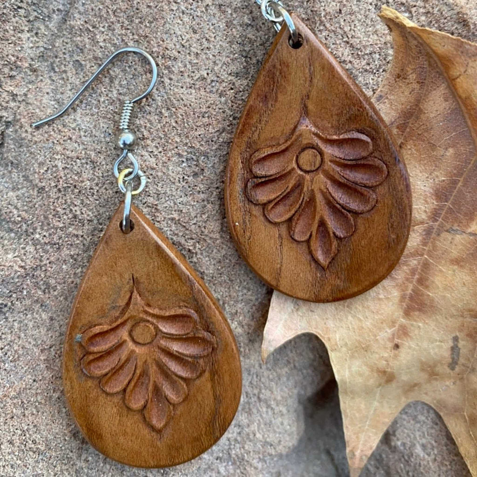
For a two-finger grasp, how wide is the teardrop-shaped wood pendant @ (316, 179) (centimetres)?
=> 3.5 centimetres
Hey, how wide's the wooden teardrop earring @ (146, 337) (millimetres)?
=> 31 millimetres
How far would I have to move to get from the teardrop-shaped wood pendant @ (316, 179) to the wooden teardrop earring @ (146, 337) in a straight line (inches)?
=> 1.7 inches
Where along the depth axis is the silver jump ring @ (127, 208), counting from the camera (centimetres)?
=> 15.2 centimetres
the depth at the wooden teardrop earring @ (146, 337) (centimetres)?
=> 15.3 centimetres
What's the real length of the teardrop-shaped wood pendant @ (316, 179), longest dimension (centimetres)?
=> 5.5 centimetres
